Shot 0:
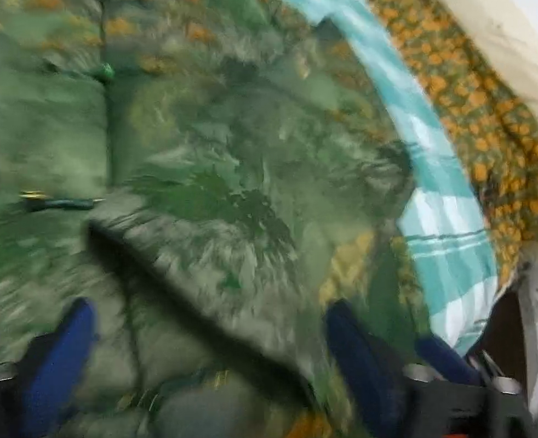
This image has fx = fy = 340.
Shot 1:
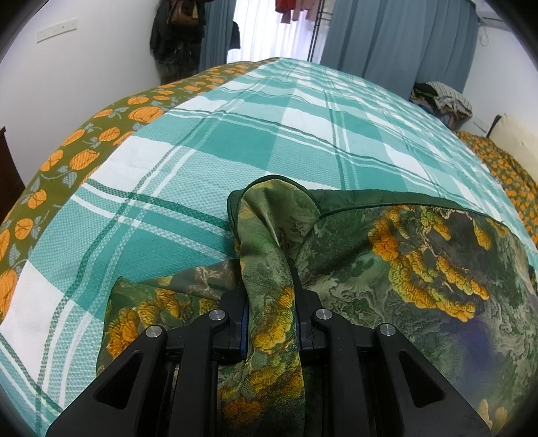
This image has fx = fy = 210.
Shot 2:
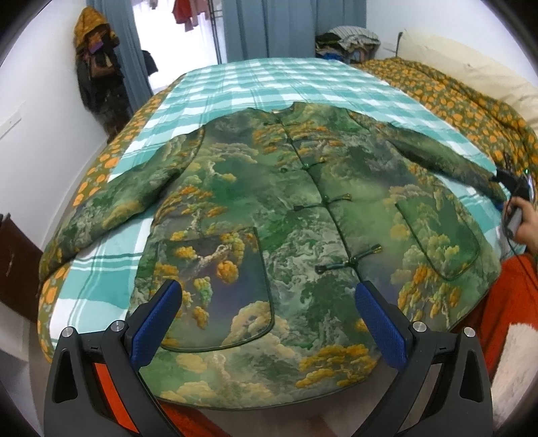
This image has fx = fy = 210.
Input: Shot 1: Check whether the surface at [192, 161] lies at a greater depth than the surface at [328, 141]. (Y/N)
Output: N
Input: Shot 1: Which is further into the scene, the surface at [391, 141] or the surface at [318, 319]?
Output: As for the surface at [391, 141] and the surface at [318, 319], the farther away is the surface at [391, 141].
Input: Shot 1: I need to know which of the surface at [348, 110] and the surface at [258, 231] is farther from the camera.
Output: Of the two, the surface at [348, 110] and the surface at [258, 231], the farther is the surface at [348, 110].
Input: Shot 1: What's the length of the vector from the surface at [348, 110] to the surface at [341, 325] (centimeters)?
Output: Measured point to point, the surface at [348, 110] and the surface at [341, 325] are 40.9 cm apart.
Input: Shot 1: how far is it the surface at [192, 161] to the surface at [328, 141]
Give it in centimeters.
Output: A string stretched from the surface at [192, 161] to the surface at [328, 141] would measure 16.4 cm.
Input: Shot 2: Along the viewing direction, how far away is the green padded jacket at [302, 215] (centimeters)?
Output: The z-distance from the camera to the green padded jacket at [302, 215] is 26.2 cm.
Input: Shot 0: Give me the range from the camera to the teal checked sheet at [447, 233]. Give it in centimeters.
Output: The range from the camera to the teal checked sheet at [447, 233] is 44.9 cm.
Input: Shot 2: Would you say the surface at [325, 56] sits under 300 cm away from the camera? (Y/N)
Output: Y
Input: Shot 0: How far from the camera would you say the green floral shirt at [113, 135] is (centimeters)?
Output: The camera's distance to the green floral shirt at [113, 135] comes out to 15.5 cm.
